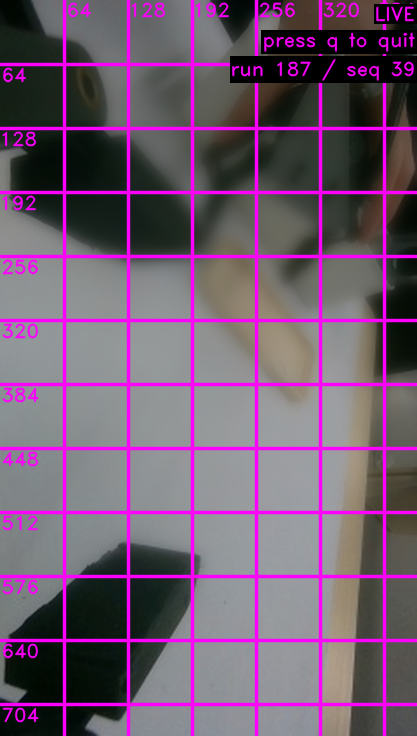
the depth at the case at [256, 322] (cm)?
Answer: 36.9 centimeters
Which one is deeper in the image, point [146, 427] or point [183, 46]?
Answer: Point [183, 46]
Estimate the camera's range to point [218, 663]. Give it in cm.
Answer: 24.3 centimeters
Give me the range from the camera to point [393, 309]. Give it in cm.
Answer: 130.3 centimeters
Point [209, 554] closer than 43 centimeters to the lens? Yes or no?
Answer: Yes
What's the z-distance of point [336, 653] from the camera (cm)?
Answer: 37.0 centimeters
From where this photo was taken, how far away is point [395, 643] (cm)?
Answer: 185.8 centimeters
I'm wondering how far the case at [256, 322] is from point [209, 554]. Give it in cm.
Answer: 21.0 centimeters
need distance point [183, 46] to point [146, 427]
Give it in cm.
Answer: 40.5 centimeters
